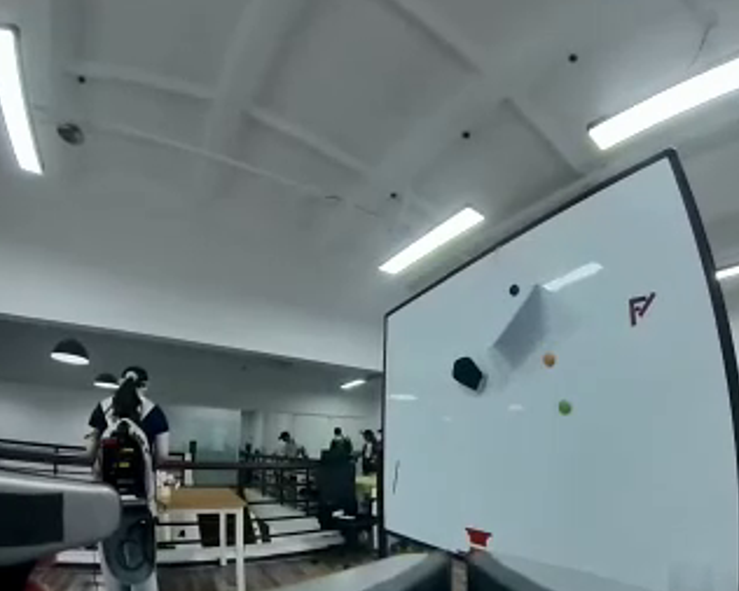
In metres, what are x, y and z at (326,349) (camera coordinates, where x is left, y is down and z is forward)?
(0.538, 0.643, 4.369)

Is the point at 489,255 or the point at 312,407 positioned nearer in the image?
the point at 489,255

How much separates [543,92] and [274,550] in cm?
507.9

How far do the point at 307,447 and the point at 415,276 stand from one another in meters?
2.821

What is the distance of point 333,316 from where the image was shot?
4.590m

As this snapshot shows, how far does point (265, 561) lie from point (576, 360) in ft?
12.712

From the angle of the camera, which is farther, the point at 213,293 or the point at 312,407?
the point at 312,407

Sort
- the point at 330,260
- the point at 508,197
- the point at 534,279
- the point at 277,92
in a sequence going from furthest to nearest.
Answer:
the point at 330,260 → the point at 508,197 → the point at 277,92 → the point at 534,279

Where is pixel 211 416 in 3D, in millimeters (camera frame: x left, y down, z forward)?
(2151, 1514, 4504)

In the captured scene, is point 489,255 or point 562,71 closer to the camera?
point 489,255

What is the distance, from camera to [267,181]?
3899 millimetres

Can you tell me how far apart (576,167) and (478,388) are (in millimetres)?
3168

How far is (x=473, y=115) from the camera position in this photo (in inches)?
116.73

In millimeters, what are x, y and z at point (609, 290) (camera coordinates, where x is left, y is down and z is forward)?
(-499, -30, 646)

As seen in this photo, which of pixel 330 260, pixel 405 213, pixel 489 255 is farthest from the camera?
pixel 330 260

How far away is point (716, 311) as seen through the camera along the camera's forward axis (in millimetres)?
430

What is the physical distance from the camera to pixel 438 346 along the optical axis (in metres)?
1.174

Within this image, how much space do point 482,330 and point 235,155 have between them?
3520mm

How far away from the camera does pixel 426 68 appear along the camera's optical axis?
2666 mm

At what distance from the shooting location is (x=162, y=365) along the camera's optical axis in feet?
15.005

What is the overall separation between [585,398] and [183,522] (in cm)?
406.4

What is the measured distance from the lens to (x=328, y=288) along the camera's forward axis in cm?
473.4

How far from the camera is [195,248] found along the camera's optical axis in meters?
4.279
